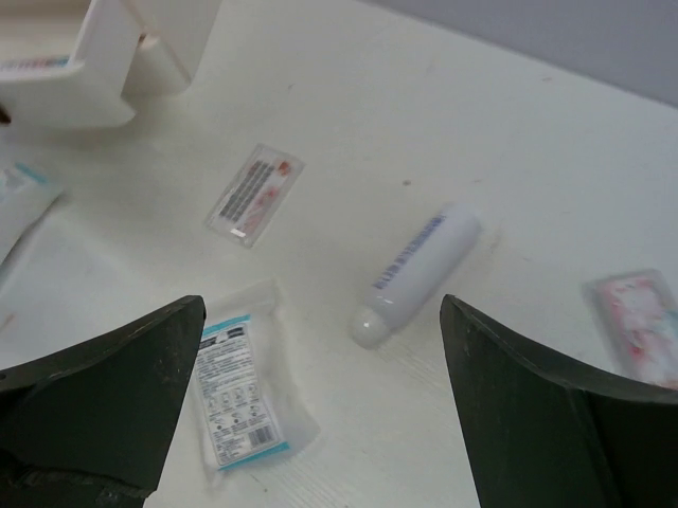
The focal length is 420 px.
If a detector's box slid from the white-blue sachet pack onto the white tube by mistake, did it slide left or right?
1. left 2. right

2

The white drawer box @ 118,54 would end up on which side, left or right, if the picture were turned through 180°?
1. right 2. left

1

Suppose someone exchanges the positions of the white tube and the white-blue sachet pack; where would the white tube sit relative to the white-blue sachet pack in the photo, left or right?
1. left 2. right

1

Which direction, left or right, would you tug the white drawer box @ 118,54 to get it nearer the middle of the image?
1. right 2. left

1

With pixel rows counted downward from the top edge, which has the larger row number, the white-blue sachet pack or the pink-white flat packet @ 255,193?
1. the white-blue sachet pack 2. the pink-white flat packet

1

